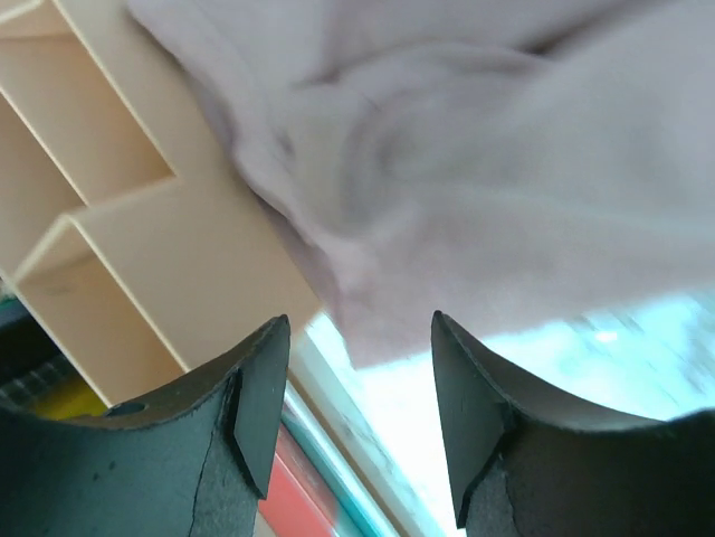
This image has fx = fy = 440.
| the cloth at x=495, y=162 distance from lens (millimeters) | 154 |
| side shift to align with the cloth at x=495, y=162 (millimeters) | right 48 |
